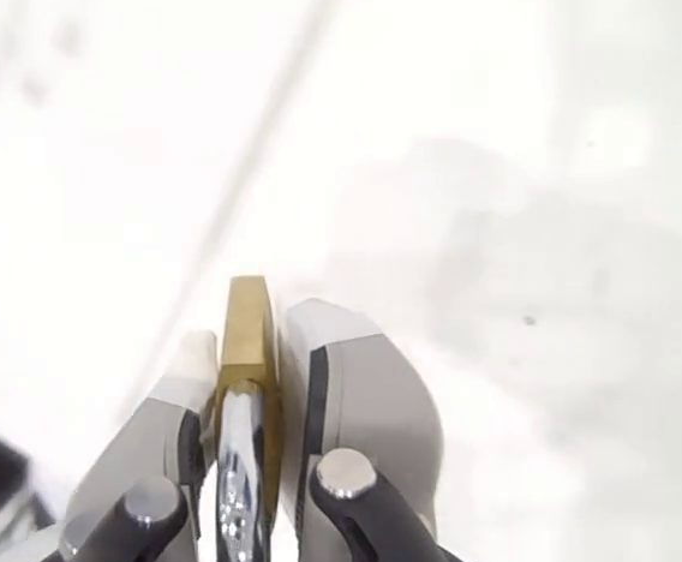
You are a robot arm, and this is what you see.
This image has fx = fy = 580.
Operator: Answer this for the image: the point at <539, 435> closer to the camera than the lock @ <246, 332>?
A: No
B: Yes
Robot: A: No
Operator: What's the difference between how far the point at <135, 125> is and how far the point at <250, 365> is from the camera?
A: 52 mm
B: 204 mm
C: 405 mm
D: 103 mm
Robot: D: 103 mm
Operator: From this vantage point, how far off is the point at <347, 24>?
A: 82 mm
B: 40 mm
C: 168 mm
Robot: C: 168 mm
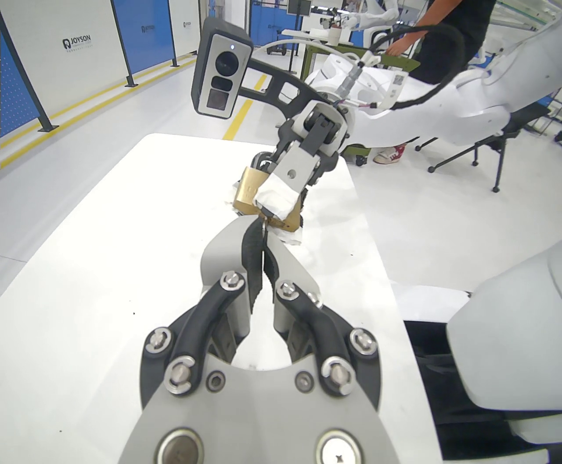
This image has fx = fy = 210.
Operator: Answer this for the image: the key @ <264, 225> closer to the camera than the desk @ <109, 245>?
A: No
B: Yes
Robot: B: Yes
Operator: What's the difference between how far the brass lock @ <247, 190> is and how far the point at <275, 399> is from the camera?
A: 132 mm
B: 229 mm
C: 44 mm
D: 77 mm
Robot: D: 77 mm
Operator: From this vantage point, how far off is the point at <228, 129>?
A: 1199 mm
B: 7151 mm
C: 3943 mm
D: 2174 mm
Robot: D: 2174 mm
